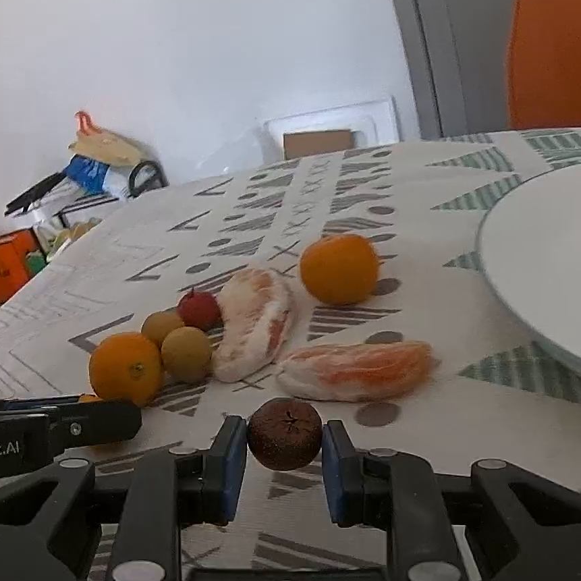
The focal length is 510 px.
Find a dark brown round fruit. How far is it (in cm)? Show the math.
Position in the image: (284, 434)
Edges: (285, 397), (285, 471)
Size in the image = 471 - 397 = 74 px
Actual size ~ 2.0 cm
Depth = focal length * actual size / size in the image = 510 * 2.0 / 74 = 13.8 cm
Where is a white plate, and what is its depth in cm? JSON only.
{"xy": [576, 267], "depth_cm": 22.7}
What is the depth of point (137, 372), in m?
0.23
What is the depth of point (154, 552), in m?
0.06
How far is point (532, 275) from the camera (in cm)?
21.5
